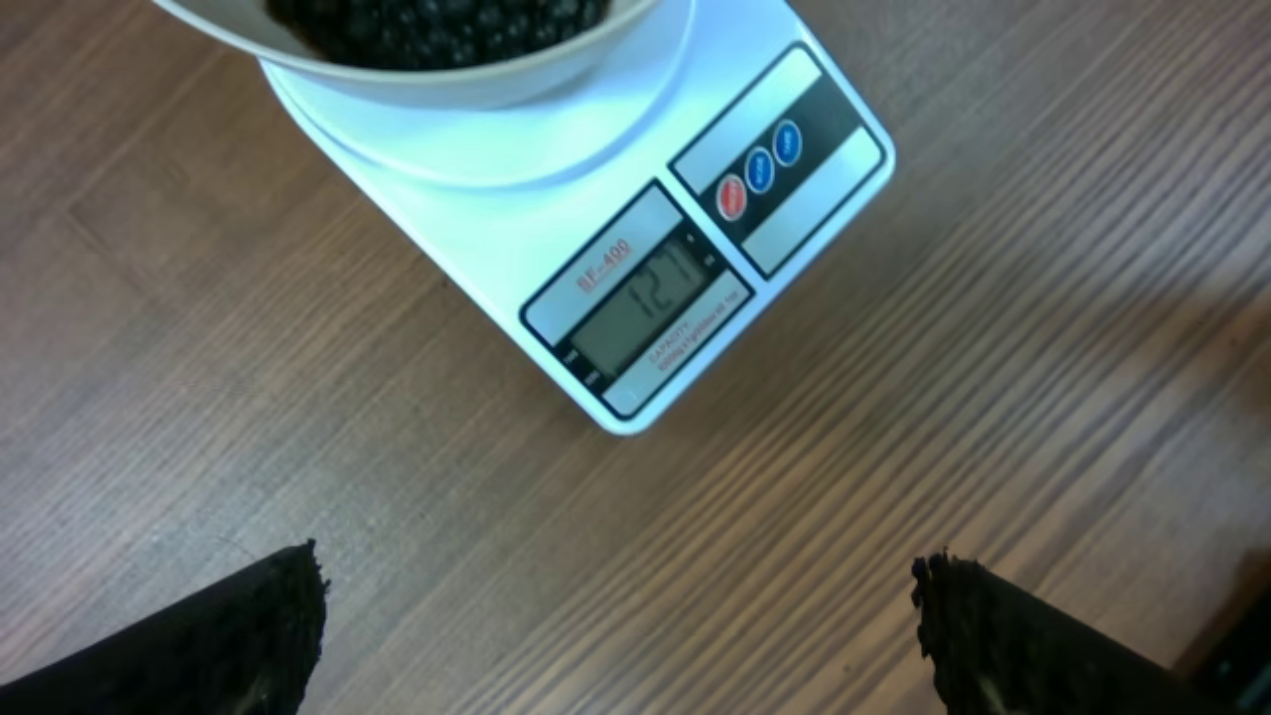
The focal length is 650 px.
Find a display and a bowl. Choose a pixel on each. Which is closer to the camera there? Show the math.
Display: at (650, 296), depth ≈ 22.7 cm
Bowl: at (487, 86), depth ≈ 14.2 cm
Comparison: 14.2 < 22.7
Closer to the camera: bowl
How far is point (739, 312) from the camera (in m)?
0.23
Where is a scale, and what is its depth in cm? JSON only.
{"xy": [624, 205], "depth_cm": 22.1}
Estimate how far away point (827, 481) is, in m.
0.26
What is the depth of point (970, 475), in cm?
26.8
